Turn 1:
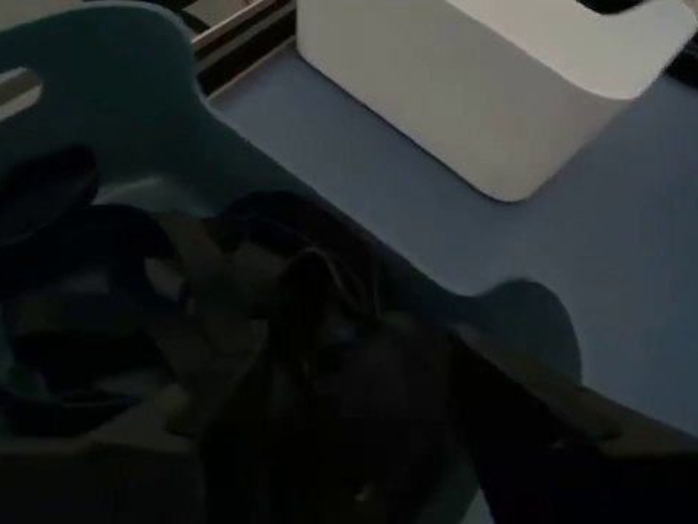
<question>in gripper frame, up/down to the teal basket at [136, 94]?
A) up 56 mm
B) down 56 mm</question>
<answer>A</answer>
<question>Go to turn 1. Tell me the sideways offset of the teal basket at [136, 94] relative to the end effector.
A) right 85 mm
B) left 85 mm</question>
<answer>B</answer>
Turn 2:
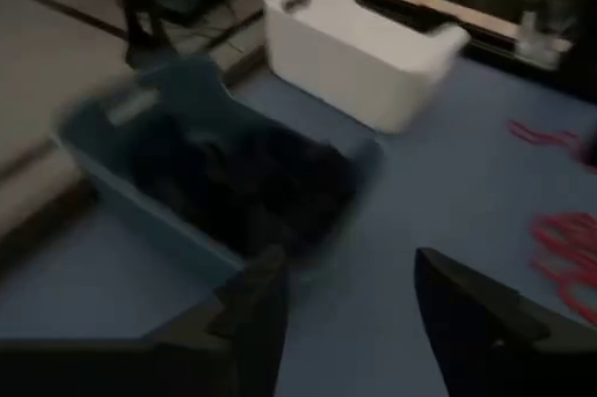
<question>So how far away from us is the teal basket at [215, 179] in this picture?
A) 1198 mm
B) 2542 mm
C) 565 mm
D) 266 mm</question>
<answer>D</answer>
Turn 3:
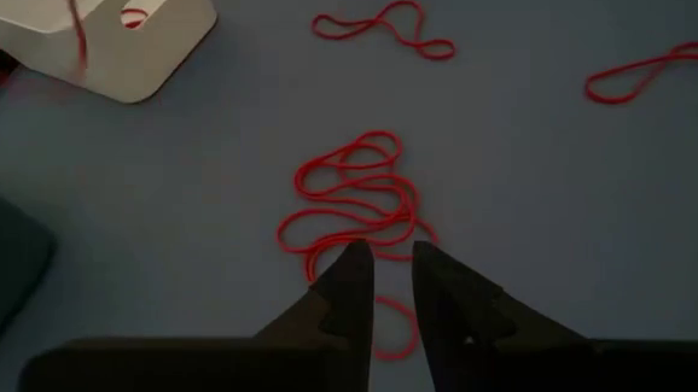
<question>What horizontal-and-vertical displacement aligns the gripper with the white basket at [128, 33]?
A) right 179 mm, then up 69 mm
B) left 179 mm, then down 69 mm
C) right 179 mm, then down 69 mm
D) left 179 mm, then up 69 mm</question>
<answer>D</answer>
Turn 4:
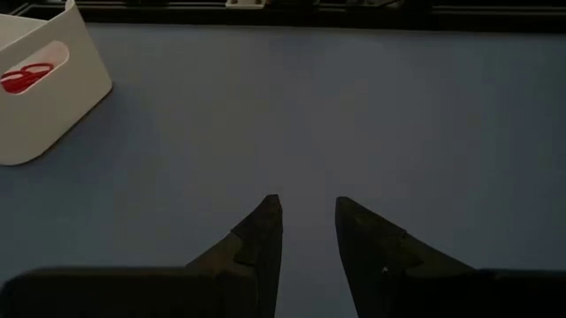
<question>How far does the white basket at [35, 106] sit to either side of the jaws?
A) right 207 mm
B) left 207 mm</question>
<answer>B</answer>
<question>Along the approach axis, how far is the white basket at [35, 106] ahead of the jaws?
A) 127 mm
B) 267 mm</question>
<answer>A</answer>
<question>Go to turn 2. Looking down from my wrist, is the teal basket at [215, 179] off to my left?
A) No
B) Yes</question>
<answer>B</answer>
